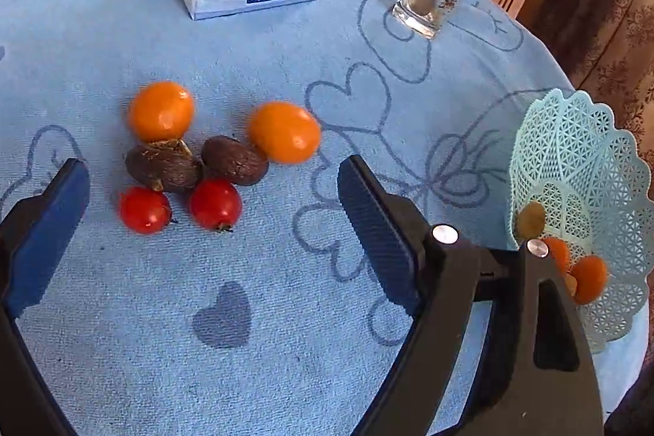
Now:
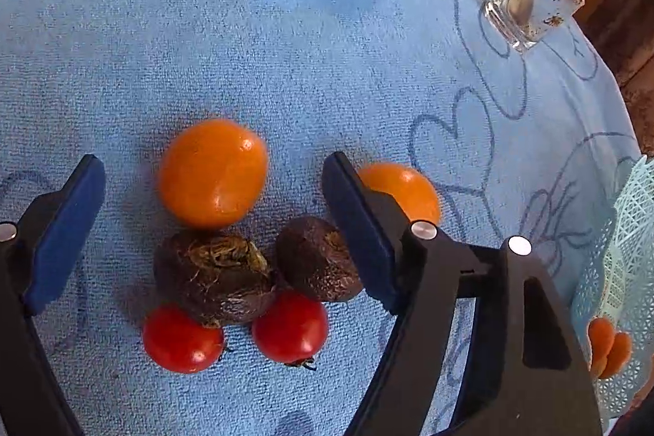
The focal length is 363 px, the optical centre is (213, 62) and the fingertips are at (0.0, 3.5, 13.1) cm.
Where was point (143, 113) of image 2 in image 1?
[122, 89]
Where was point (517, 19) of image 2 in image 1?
[419, 10]
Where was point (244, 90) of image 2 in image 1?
[185, 73]
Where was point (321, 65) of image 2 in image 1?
[238, 56]
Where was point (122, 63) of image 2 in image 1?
[109, 64]
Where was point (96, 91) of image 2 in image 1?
[94, 81]
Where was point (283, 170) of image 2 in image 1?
[211, 117]
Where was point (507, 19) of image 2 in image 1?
[410, 12]
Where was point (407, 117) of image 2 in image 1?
[303, 83]
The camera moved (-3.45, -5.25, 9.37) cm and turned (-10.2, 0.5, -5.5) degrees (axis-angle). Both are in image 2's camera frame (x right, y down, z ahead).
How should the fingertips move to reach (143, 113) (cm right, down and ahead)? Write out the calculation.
Match in image 1: (122, 89)
Lens distortion: small
Corrected for the turn = (122, 89) rotated by (10.2, -0.5, 5.5) degrees = (119, 15)
Shift in y = 15 - 113 = -98 px
Pixels from centre = 15 - 62 = -47 px
Depth = (focal length * move down - pixels from centre * move ahead) / shift = (363 * (-5.25) - (-47) * 9.37) / (-98) = (-1905.75 - (-440.39)) / (-98) = -1465.36 / (-98) = 15.0 cm
Right of the camera = (x - centre x) * depth / focal length = (143 - 213) * 15.0 / 363 = -2.9 cm
Down from the camera = (y - centre y) * depth / focal length = (113 - 62) * 15.0 / 363 = 2.1 cm
Offset = (right, down, depth) - fingertips = (-2.9, 2.1, 15.0) - (0.0, 3.5, 13.1) = (-2.9, -1.4, 1.9) cm
If I closed now, would that point be between the fingertips? no
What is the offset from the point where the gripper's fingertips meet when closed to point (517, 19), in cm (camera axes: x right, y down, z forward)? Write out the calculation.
Match in image 1: (419, 10)
Lens distortion: too large to triangulate
Depth by eye ≈ 20.9 cm
Right of the camera ≈ 24.0 cm
Down from the camera ≈ -3.4 cm
Offset = (right, down, depth) - fingertips = (24.0, -3.4, 20.9) - (0.0, 3.5, 13.1) = (24.0, -6.9, 7.8) cm
If I closed now, would that point be between the fingertips? no
